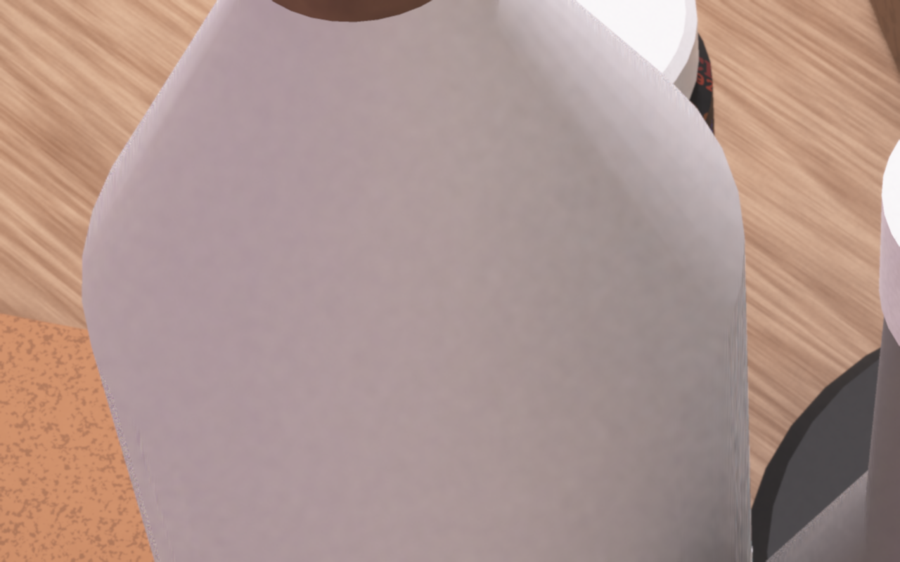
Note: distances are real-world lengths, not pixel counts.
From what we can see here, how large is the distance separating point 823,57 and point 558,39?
0.36 meters

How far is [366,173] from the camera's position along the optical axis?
0.40m

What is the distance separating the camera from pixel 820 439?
674 millimetres

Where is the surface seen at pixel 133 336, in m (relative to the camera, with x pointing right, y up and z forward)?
(-0.040, -0.007, 0.426)

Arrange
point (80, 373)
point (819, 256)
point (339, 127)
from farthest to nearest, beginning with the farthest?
1. point (819, 256)
2. point (80, 373)
3. point (339, 127)

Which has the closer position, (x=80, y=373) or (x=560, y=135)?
(x=560, y=135)

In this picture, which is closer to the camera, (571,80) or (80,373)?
(571,80)

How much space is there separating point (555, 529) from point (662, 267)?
36 mm

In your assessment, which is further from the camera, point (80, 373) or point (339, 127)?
point (80, 373)

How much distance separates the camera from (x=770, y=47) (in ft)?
2.49

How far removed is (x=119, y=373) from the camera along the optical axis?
43.0cm

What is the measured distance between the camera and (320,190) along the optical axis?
39.7 centimetres

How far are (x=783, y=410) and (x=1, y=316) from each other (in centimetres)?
16.6

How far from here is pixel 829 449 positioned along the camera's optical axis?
673 mm

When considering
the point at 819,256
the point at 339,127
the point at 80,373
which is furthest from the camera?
the point at 819,256

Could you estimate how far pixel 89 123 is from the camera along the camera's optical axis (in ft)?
2.50

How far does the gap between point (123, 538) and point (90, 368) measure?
4.0 centimetres

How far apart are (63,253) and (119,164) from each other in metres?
0.30

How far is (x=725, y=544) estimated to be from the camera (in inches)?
18.36

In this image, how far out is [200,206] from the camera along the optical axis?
0.41 metres

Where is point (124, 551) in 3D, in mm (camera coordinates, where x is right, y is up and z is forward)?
(-60, -50, 618)

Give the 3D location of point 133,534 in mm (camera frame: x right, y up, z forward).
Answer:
(-59, -47, 620)
